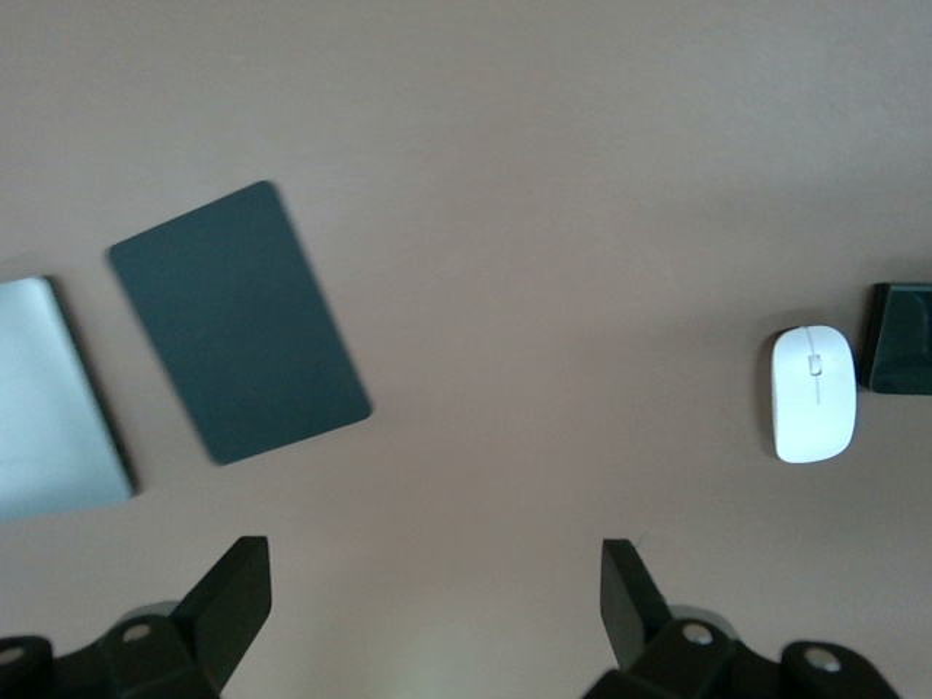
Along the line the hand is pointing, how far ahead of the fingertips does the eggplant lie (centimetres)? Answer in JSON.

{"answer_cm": null}

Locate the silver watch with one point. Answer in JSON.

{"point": null}

